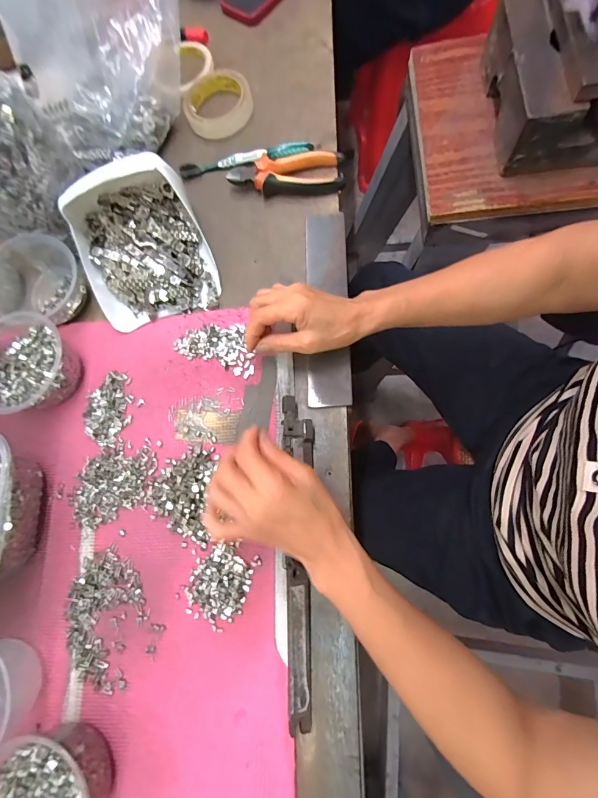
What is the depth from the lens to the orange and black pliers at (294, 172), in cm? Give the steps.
Edges: (226, 179), (343, 173)
Real size across the view ≈ 15.5 cm
Apparent size = sqrt((343 - 226)^2 + (179 - 173)^2) = 117 px
Focal length ≈ 350 px
Depth = focal length * real size / apparent size = 350 * 15.5 / 117 = 46.4 cm
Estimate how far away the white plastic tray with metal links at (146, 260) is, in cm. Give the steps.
Edges: (109, 162), (170, 315)
Real size across the view ≈ 20.2 cm
Apparent size = sqrt((170 - 109)^2 + (315 - 162)^2) = 165 px
Depth = focal length * real size / apparent size = 350 * 20.2 / 165 = 42.8 cm
